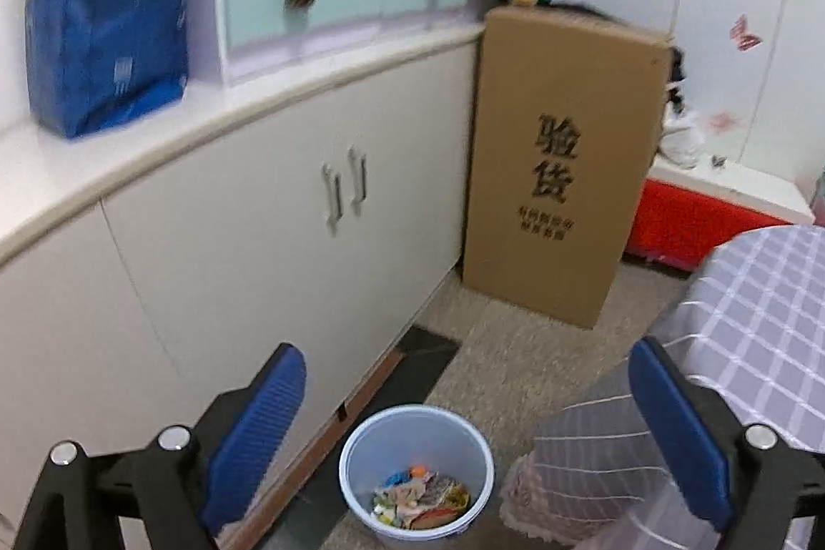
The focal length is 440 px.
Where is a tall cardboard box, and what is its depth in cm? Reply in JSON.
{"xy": [570, 91], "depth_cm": 95.0}
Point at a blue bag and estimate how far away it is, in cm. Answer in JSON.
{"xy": [106, 53], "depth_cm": 37.3}
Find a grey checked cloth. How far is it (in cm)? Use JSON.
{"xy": [777, 321], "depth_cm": 30.8}
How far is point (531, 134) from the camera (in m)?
1.04
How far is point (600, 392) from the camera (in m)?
0.42
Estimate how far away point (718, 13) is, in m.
1.25
